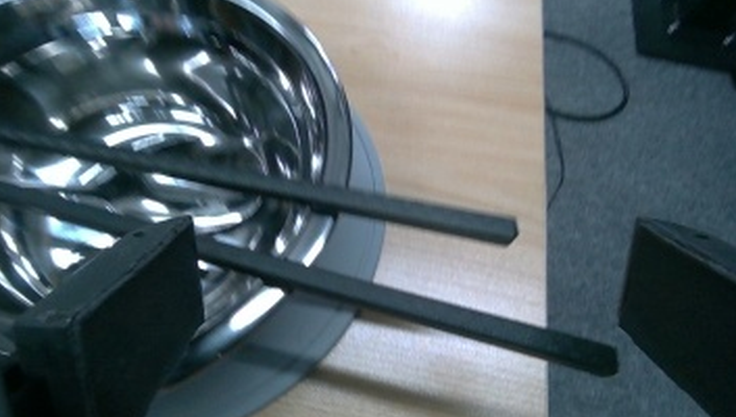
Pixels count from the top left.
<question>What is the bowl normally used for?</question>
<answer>Holding or mixing food</answer>
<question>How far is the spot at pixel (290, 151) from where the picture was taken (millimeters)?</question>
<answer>Depth: 148 mm.</answer>
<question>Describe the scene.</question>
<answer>A shiny metal bowl sits on a round grey base on a light wooden table, with two long dark sticks lying across it. Dark gripper jaws are visible on either side. Beyond the table edge there is a grey-blue carpet with a black cable on it.</answer>
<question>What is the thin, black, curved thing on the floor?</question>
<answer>It is a black cable.</answer>
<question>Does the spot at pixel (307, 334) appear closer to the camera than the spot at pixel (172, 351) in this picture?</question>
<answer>No</answer>
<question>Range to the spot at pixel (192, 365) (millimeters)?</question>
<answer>I'd say 90 mm.</answer>
